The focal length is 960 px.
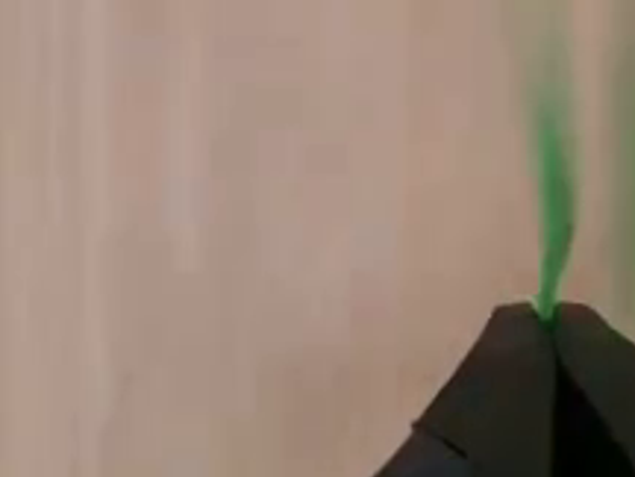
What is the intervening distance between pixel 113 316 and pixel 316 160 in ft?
0.171

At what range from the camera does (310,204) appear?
19.5cm

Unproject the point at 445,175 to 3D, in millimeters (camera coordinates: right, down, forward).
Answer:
(26, -13, 190)

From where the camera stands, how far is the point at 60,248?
0.671 feet

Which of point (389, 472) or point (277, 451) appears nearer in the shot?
point (389, 472)

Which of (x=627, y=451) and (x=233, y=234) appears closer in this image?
(x=627, y=451)

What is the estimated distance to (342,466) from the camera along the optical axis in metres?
0.192

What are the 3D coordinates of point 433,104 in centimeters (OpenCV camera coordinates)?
(2.4, -2.7, 19.1)

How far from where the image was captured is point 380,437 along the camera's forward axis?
0.191 metres

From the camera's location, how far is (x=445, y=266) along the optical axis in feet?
0.622

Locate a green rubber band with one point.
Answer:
[586,101]

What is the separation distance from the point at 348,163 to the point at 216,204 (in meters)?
0.028

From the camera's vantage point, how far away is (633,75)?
0.184 metres

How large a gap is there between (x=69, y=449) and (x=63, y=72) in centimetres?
7.7

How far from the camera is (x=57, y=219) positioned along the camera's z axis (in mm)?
205

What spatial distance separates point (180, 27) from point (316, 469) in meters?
0.094

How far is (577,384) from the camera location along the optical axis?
0.081m

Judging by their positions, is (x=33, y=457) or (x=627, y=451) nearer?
(x=627, y=451)
